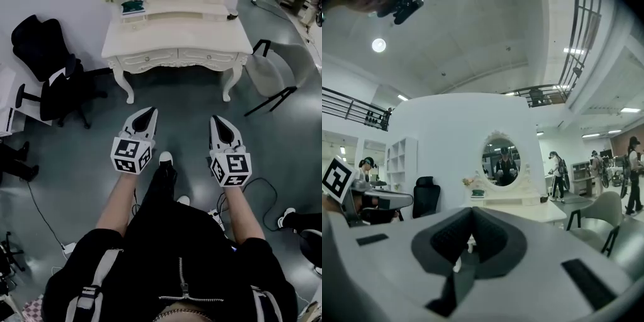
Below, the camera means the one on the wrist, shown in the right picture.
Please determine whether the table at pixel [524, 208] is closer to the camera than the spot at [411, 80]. yes
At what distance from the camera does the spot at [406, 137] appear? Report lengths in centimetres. approx. 145.4 cm
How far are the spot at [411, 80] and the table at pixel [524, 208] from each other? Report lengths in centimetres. approx. 693.9 cm
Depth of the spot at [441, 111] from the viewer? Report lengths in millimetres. approx. 1556 mm
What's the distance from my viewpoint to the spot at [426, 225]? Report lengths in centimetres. approx. 5.7 cm
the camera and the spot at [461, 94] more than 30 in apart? yes
